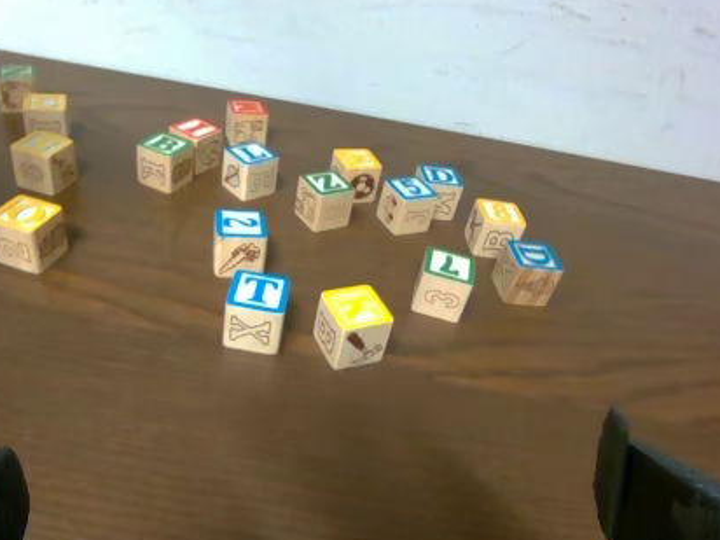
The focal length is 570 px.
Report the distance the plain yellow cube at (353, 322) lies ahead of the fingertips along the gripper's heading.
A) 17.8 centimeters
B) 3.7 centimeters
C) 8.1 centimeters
A
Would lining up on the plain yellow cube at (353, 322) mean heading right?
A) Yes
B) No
A
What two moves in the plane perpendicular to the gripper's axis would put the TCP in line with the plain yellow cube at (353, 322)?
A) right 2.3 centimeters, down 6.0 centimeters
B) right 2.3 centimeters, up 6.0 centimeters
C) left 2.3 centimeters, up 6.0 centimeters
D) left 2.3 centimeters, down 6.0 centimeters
A
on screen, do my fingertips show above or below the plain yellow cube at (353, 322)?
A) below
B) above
A
